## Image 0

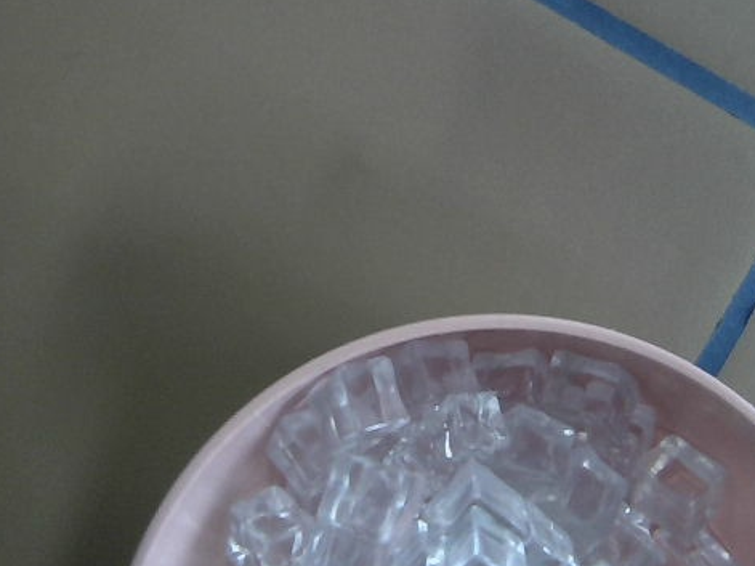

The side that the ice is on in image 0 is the right.
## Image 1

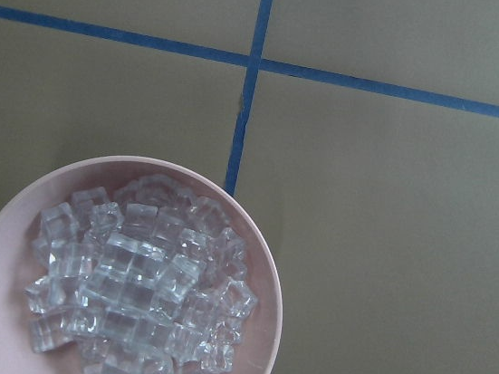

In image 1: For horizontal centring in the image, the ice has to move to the right.
